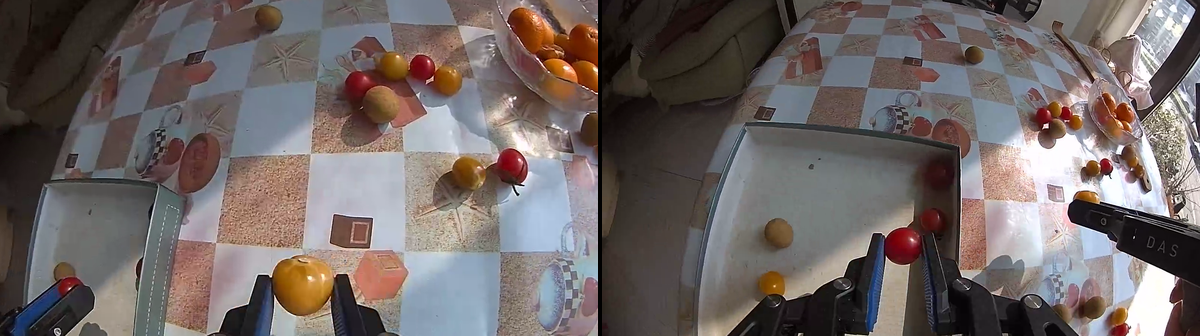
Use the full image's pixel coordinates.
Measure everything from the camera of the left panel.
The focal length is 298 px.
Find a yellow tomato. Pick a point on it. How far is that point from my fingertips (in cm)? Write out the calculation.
Where the fingertips would meet: pixel (302, 291), depth: about 12.9 cm
Yellow tomato: pixel (304, 284), depth: about 11.0 cm
Ahead = object depth - fingertip depth = 11.0 - 12.9 = -1.9 cm
Right of the fingertips: about 0.0 cm
Down from the fingertips: about -0.8 cm
Total distance = sqrt(ahead^2 + right^2 + down^2) = sqrt((-1.9)^2 + 0.0^2 + (-0.8)^2) = 2.1 cm
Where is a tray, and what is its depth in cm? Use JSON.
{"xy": [160, 233], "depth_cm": 19.4}
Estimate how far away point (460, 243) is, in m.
0.16
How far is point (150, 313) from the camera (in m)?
0.18
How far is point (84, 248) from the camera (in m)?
0.24
